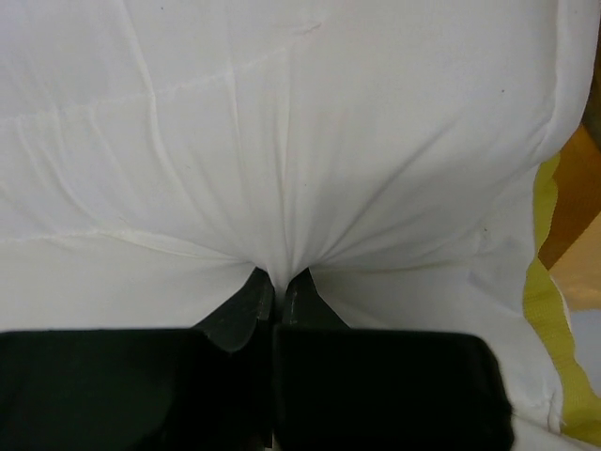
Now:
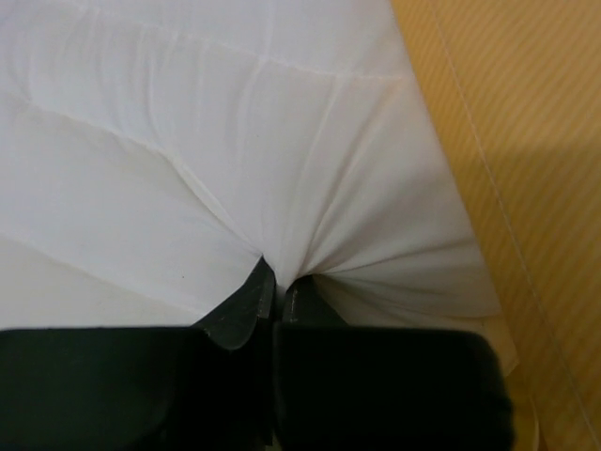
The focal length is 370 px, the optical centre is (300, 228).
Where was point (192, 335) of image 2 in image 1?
on the gripper
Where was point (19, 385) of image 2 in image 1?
on the gripper
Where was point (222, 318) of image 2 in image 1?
on the gripper
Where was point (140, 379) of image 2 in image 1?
on the gripper
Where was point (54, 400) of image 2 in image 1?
on the gripper
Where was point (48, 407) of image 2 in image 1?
on the gripper
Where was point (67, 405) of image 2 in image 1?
on the gripper
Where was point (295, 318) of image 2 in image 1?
on the gripper
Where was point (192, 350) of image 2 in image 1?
on the gripper
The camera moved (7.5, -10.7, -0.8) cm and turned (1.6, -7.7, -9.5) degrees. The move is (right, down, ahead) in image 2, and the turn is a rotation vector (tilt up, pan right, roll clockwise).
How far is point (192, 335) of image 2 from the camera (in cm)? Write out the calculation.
Same point in image 1: it moves with the camera, so can't triangulate
Depth ≈ 4.0 cm
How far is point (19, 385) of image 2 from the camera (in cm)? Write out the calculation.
Same point in image 1: it moves with the camera, so can't triangulate
Depth ≈ 3.1 cm
